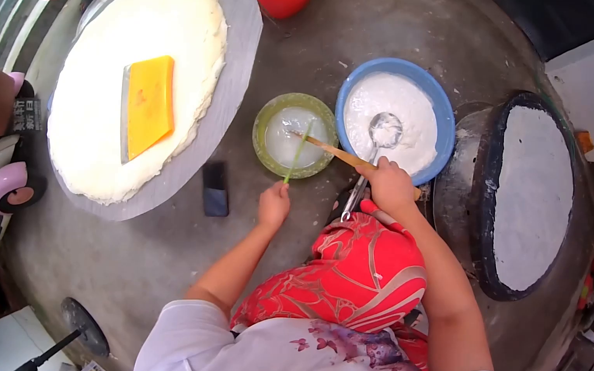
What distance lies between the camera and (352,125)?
62.0cm

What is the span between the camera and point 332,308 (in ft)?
0.921

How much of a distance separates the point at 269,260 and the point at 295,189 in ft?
0.733

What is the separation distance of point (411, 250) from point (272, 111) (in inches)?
19.63

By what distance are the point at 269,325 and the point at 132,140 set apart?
0.358 metres

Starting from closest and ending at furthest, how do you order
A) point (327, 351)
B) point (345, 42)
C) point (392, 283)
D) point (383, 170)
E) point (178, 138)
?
1. point (327, 351)
2. point (392, 283)
3. point (178, 138)
4. point (383, 170)
5. point (345, 42)

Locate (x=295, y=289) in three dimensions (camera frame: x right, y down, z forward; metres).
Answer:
(-0.002, 0.161, 0.345)

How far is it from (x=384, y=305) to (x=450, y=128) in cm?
54.4

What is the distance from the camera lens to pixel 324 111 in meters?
0.619

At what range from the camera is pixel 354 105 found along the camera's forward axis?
0.614 meters

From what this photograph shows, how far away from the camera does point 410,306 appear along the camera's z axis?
0.244 meters

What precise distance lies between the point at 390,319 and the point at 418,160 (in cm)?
49.7

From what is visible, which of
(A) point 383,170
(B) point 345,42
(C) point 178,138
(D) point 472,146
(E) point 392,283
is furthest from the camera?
(B) point 345,42

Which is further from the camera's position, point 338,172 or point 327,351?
point 338,172

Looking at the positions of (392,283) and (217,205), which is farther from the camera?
(217,205)

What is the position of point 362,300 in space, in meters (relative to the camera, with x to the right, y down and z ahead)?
(0.078, 0.137, 0.253)

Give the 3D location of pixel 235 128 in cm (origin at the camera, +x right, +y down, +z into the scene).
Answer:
(-18.0, -16.4, 66.6)

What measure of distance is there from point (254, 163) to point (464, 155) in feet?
1.927

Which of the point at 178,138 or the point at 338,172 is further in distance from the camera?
the point at 338,172

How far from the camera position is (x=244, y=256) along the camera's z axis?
15.96 inches

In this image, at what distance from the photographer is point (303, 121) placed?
2.152ft

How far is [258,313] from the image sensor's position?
15.23 inches

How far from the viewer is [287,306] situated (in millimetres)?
343
